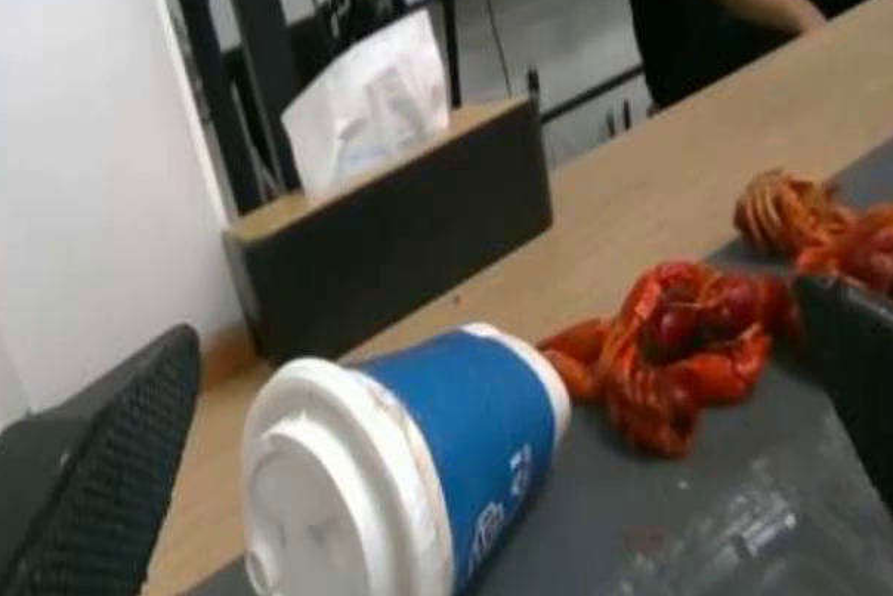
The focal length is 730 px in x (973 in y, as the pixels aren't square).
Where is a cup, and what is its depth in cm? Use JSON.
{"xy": [395, 497], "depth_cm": 21.3}
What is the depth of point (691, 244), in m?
0.456
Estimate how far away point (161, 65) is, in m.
0.483
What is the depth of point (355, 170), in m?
0.531
